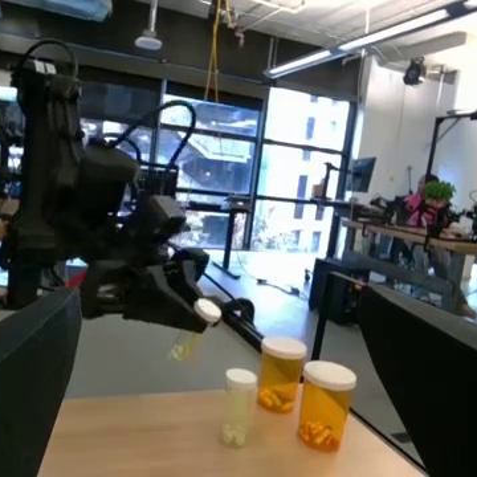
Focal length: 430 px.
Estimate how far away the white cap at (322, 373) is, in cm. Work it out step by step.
Real size ≈ 4.6 cm
Edge pixels: (303, 369), (356, 382)
Size in pixels = √((356 − 303)² + (382 − 369)²) = 55 px
Distance = focal length × real size ÷ size in pixels = 430 × 4.6 ÷ 55 = 36.0 cm
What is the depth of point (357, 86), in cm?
397.5
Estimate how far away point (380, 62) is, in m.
3.693
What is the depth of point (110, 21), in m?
3.490
